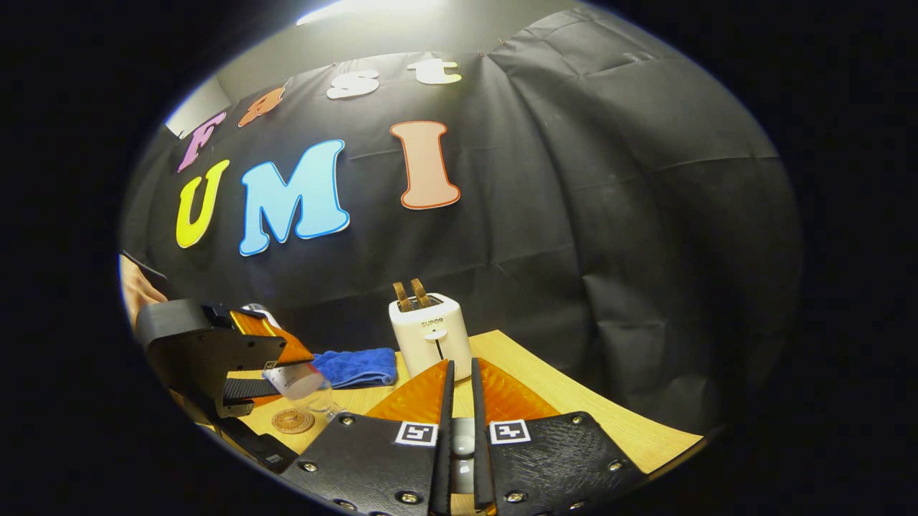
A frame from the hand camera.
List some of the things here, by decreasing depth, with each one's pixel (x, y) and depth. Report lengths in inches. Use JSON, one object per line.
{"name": "blue letter M", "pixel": [312, 185], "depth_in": 18.2}
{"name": "blue cloth", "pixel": [374, 367], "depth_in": 15.6}
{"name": "white toaster", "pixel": [425, 336], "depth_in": 13.0}

